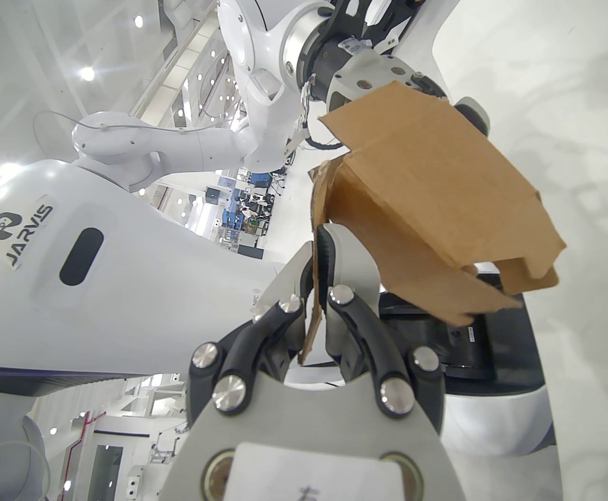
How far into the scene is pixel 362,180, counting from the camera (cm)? About 11.8 centimeters
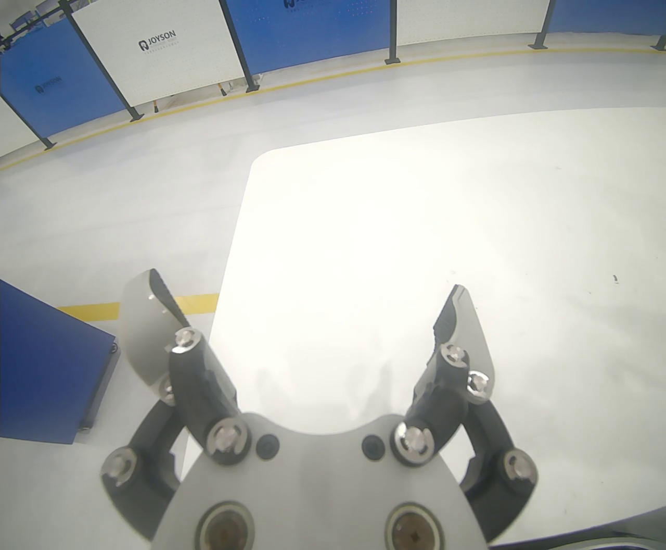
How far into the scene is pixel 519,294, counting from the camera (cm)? About 27.2 centimeters
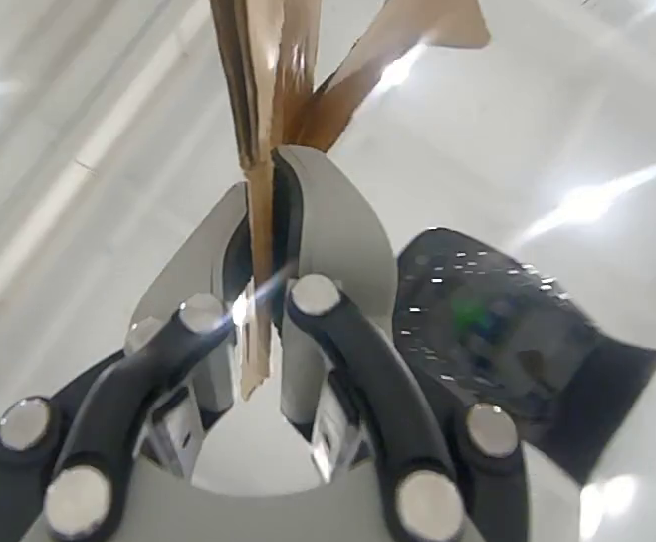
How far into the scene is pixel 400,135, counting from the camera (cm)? About 379.4 centimeters
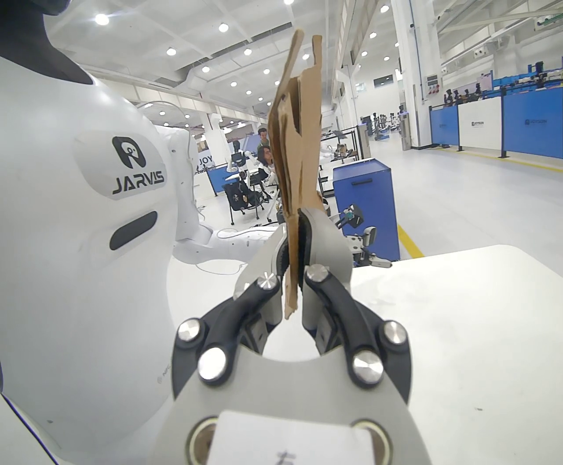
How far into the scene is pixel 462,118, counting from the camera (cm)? About 452.1 centimeters
